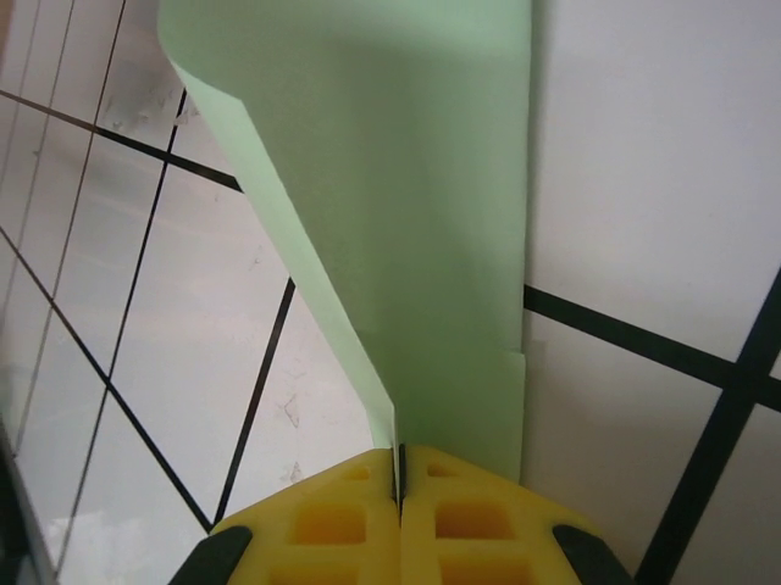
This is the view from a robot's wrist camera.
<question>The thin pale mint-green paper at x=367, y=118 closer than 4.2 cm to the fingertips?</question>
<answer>No.</answer>
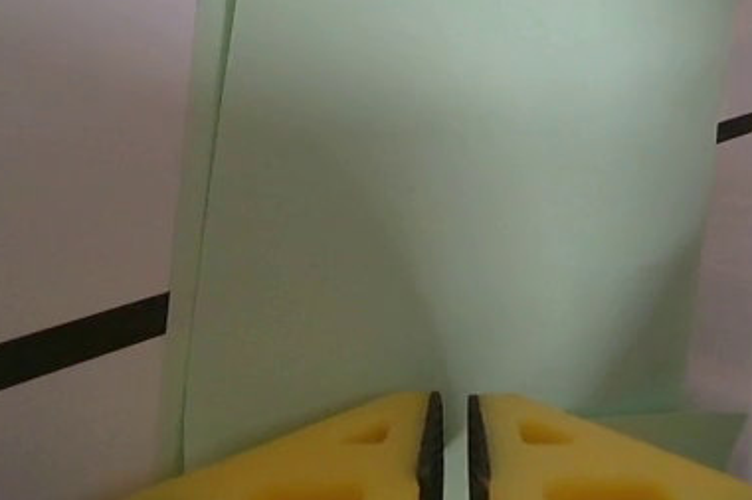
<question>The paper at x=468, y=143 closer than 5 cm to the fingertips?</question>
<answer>Yes.</answer>
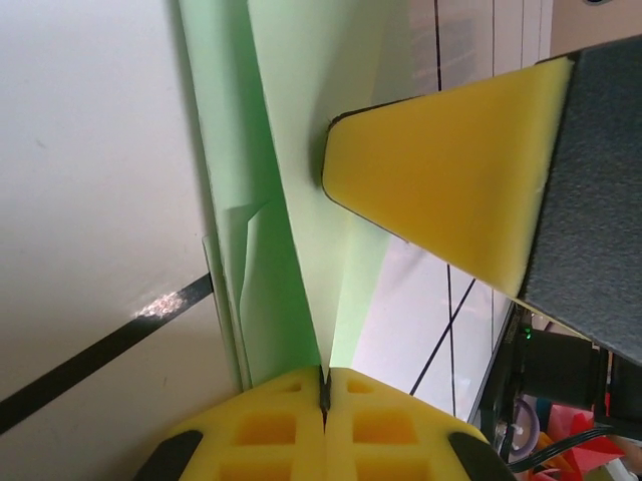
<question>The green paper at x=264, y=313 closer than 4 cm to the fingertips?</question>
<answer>Yes.</answer>
